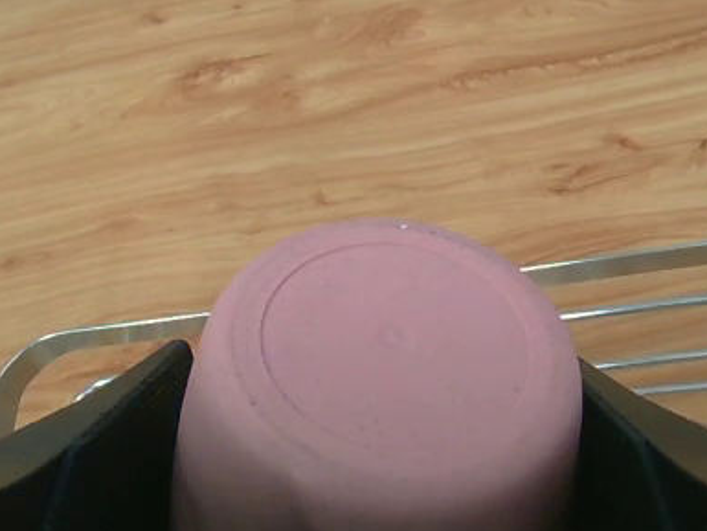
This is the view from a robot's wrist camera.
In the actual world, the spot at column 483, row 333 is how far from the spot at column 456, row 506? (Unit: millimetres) 24 mm.
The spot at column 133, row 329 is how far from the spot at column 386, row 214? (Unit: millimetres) 169 mm.
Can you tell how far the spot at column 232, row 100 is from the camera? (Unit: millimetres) 426 mm.
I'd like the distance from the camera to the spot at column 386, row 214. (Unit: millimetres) 367 mm.
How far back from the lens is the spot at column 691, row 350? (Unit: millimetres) 308 mm.
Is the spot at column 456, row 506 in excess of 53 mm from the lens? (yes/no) Yes.
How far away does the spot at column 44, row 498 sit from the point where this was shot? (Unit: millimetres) 83 mm.
